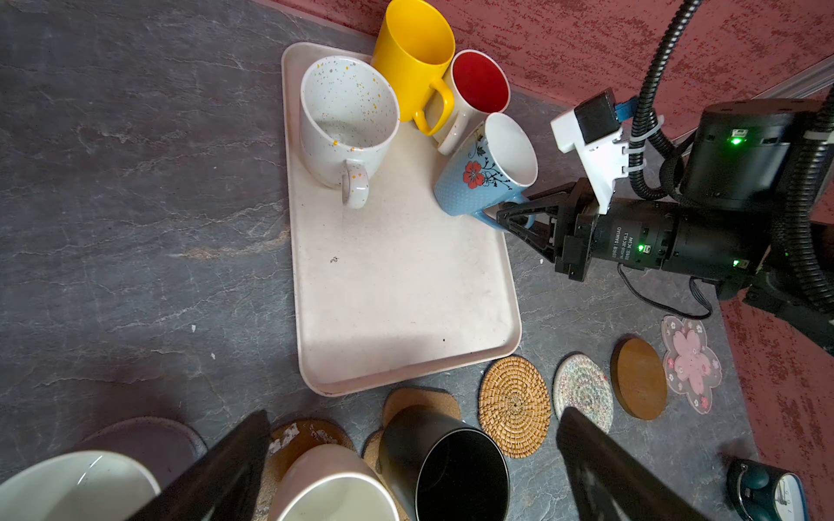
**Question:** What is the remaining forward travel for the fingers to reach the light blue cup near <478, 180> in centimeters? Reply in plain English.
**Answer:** 25.4 cm along the approach axis.

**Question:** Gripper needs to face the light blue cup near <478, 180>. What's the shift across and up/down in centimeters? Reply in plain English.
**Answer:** That's 7.3 cm to the right and 1.6 cm up.

